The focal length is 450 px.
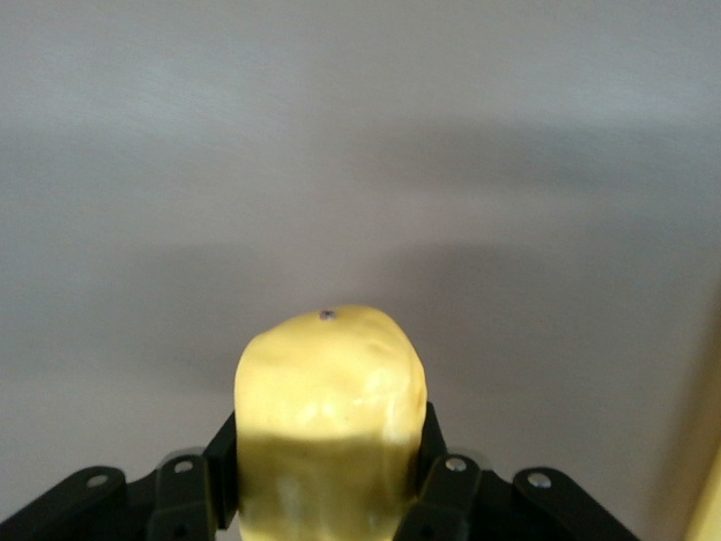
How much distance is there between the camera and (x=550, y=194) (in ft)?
0.794

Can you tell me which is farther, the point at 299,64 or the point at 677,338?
the point at 677,338

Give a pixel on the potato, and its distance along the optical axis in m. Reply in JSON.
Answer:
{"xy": [332, 425], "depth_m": 0.118}

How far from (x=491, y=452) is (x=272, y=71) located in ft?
0.870

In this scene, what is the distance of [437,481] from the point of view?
10.7cm

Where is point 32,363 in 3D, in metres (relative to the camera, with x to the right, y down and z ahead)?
(-0.208, 0.059, 0.282)

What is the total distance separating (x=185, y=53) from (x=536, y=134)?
18.6 cm

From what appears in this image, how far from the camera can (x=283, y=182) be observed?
24.5 cm

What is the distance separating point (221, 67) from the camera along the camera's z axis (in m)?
0.229

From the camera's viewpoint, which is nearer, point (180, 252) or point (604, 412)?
point (180, 252)

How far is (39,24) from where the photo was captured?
226 millimetres

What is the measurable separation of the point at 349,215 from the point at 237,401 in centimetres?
14.1

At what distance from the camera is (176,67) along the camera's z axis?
230 mm

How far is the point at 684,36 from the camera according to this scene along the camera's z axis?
21.8cm

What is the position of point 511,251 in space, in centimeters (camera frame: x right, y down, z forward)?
(8.5, -1.1, 25.2)

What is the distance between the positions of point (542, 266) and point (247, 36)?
19.9 centimetres

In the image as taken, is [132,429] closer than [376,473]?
No

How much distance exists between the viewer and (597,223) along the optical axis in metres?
0.246
